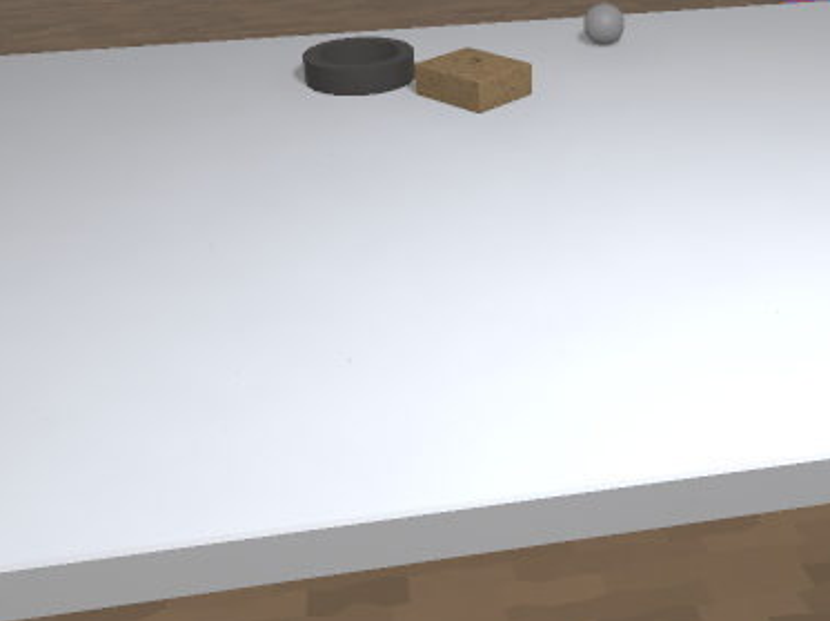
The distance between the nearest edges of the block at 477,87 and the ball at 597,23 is 14 cm.
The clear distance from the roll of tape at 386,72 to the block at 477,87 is 2 cm.
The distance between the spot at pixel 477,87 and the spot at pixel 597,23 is 21 cm.
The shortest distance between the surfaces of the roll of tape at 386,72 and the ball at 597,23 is 18 cm.
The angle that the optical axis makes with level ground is 30 deg.
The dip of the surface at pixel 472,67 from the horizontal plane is 4 deg.
